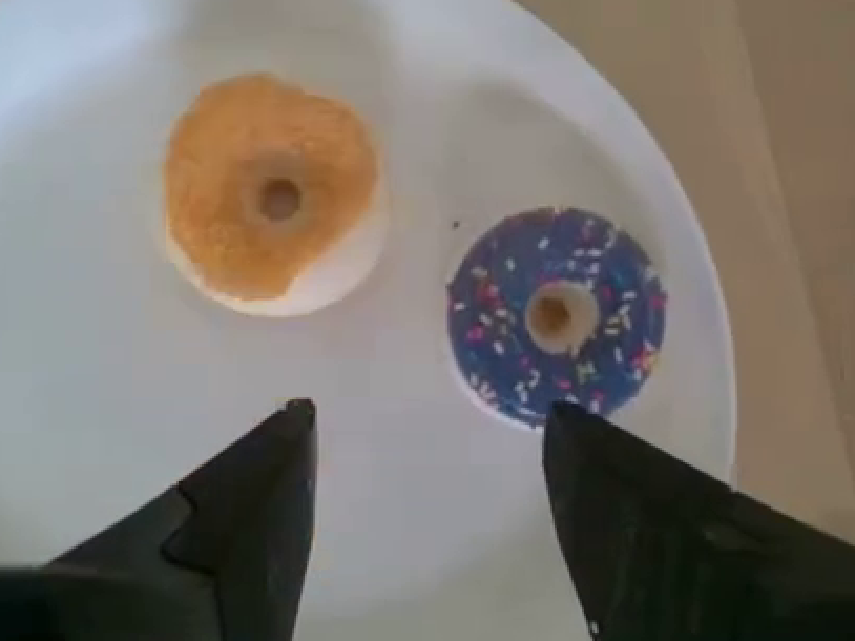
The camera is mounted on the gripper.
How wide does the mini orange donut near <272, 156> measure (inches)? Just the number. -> 1.6
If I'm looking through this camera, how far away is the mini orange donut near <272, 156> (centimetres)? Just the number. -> 12.8
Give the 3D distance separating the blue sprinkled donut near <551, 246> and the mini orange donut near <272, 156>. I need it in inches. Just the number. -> 2.3
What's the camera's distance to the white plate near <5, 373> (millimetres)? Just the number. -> 147
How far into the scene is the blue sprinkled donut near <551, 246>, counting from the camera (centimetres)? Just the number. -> 14.0
